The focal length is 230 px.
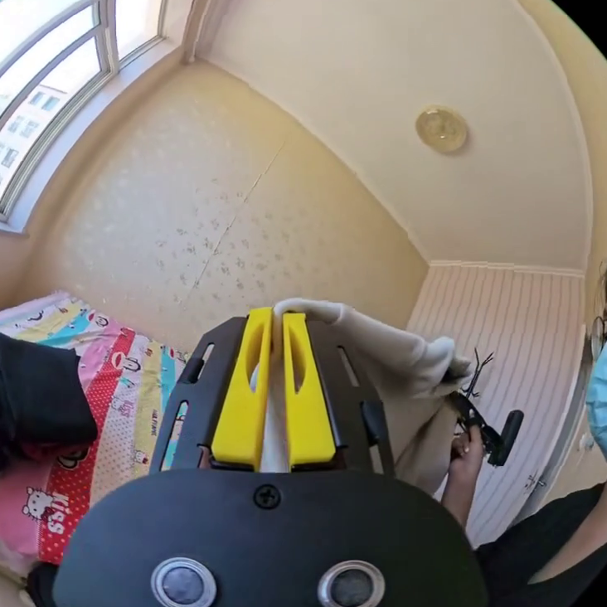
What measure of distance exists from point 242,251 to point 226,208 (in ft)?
1.261

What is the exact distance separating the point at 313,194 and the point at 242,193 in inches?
27.38

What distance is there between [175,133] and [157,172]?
1.270 feet

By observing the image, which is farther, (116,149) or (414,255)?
(414,255)

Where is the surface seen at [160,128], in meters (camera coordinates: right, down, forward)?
(-1.129, -1.470, 1.392)

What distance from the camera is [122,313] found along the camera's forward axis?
4.694ft

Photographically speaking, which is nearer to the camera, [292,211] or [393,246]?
[292,211]

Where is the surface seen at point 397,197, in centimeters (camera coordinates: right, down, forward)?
(108.4, -119.5, 242.7)

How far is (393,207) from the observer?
8.550ft

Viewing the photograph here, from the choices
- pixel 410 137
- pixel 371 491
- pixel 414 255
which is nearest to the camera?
pixel 371 491

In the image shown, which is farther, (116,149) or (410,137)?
(410,137)

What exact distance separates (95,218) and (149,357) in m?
1.153

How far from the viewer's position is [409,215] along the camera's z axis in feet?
8.480

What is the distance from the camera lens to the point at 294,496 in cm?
4.4

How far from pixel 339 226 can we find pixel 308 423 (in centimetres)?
242.6

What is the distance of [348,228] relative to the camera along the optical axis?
2379 millimetres

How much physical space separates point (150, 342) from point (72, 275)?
83.0 cm

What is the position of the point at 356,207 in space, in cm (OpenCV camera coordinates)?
(58.2, -103.3, 241.2)

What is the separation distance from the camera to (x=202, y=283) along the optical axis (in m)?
1.733

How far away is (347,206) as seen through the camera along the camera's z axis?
235.4cm

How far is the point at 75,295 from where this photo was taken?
122.3 centimetres

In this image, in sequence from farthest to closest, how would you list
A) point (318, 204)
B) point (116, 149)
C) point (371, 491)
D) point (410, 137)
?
point (318, 204) > point (410, 137) > point (116, 149) > point (371, 491)

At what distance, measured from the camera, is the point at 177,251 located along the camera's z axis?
1.611 metres
